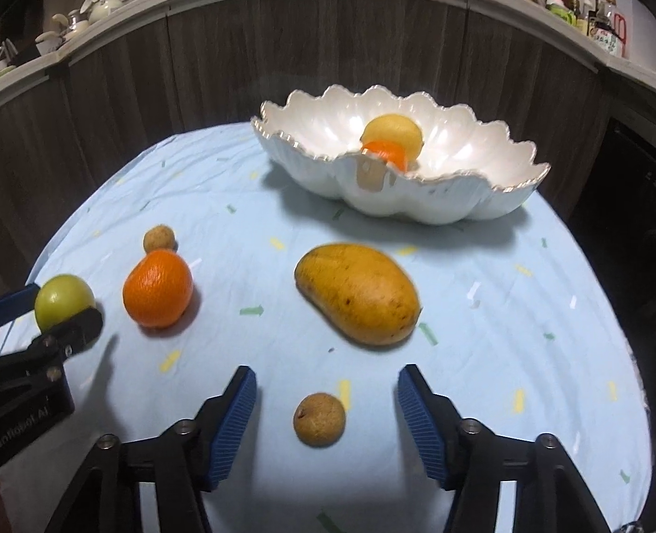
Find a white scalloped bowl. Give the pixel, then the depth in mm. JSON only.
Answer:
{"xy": [462, 198], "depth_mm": 161}

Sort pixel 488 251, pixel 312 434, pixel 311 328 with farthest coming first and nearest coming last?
pixel 488 251 > pixel 311 328 > pixel 312 434

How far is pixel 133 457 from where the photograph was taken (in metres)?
0.055

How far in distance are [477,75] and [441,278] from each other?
517mm

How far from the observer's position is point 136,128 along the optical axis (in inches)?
21.18

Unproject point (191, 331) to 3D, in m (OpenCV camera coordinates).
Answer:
(-0.079, 0.036, 0.149)

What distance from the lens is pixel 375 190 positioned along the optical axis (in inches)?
6.90

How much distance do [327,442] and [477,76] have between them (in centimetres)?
63.8

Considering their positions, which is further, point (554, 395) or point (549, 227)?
point (549, 227)

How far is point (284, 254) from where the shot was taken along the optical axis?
197 mm

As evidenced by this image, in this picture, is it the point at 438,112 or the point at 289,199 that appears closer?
the point at 289,199

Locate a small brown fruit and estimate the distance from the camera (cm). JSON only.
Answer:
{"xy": [319, 420], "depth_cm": 10.0}

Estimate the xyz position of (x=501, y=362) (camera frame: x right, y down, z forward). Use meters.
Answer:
(0.099, 0.051, 0.134)

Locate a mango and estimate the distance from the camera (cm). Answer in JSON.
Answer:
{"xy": [357, 294], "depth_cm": 13.4}

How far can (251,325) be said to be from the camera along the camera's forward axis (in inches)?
6.06

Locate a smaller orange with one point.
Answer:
(388, 152)

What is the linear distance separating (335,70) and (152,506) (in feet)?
2.078

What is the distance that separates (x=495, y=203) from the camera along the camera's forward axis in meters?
0.173

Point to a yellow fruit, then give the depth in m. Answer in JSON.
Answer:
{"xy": [395, 131], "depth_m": 0.250}

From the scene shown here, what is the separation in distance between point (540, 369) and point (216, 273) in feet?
0.707

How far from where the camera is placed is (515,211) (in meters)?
0.242

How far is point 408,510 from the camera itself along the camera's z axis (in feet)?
0.275

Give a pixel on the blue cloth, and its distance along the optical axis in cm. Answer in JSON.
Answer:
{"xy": [485, 263], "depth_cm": 19.0}
